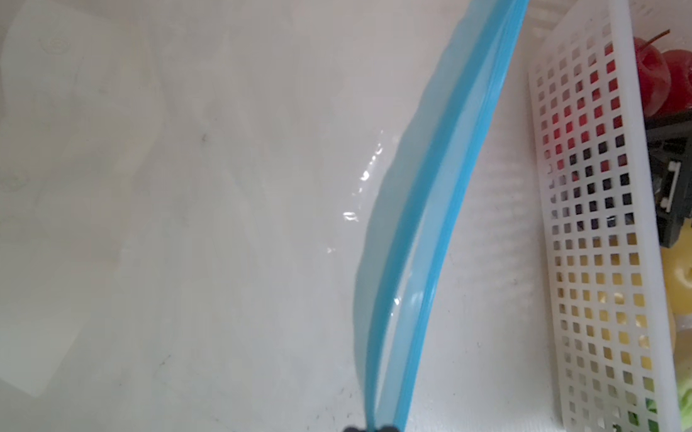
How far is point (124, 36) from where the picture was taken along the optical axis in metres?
0.229

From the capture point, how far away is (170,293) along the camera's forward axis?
22.3 centimetres

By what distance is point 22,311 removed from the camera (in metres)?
0.201

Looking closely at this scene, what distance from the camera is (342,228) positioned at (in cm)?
26.0

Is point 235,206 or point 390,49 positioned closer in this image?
point 235,206

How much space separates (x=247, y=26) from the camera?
253 millimetres

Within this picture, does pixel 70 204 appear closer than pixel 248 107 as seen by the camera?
Yes

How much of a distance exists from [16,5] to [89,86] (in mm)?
46

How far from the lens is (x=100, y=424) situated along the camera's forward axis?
0.675ft

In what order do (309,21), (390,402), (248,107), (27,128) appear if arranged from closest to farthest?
(390,402) < (27,128) < (248,107) < (309,21)

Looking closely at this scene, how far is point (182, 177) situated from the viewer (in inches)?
9.10

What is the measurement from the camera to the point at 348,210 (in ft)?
0.861

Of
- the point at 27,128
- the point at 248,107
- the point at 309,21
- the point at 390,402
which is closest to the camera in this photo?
the point at 390,402

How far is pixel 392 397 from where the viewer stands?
0.235 ft

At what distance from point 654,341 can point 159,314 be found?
0.250 meters

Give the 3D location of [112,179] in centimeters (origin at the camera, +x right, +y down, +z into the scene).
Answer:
(-11.7, -1.7, 21.9)

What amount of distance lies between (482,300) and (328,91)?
170 mm

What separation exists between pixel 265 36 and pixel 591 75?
0.202 m

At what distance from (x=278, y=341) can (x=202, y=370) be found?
0.040 meters

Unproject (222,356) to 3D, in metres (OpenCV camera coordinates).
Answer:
(-0.064, 0.070, 0.228)

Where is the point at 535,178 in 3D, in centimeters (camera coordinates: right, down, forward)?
(14.9, -2.7, 32.1)

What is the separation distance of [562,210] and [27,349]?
313 millimetres

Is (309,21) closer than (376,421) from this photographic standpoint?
No
